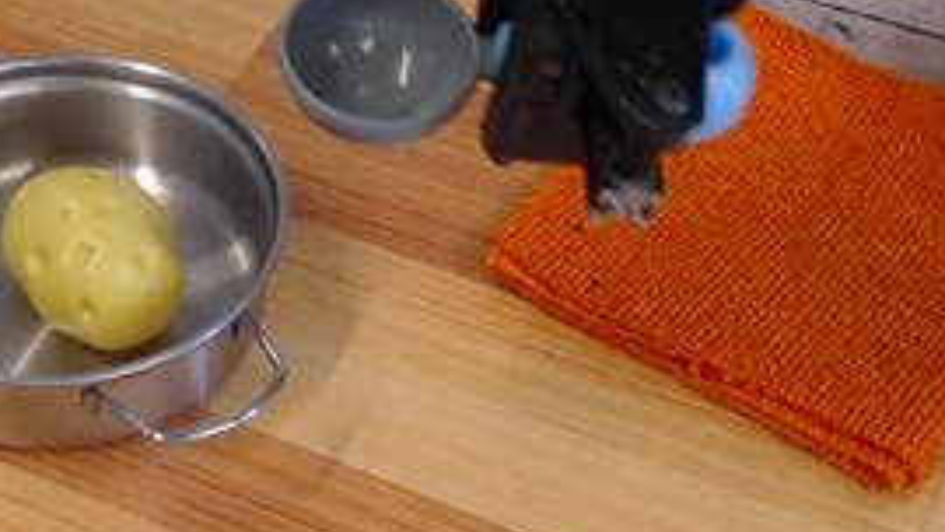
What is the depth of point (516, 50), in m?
0.35
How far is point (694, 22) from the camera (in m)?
0.32
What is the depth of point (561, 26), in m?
0.34
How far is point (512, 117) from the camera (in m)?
0.36
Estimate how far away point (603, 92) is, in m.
0.34
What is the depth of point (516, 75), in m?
0.35
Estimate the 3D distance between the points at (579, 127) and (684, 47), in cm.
5.7
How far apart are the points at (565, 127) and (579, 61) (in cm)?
3.6
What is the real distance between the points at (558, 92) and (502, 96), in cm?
1.9
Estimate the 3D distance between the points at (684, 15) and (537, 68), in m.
0.03
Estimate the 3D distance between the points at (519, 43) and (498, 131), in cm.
2.2
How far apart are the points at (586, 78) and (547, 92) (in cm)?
0.7
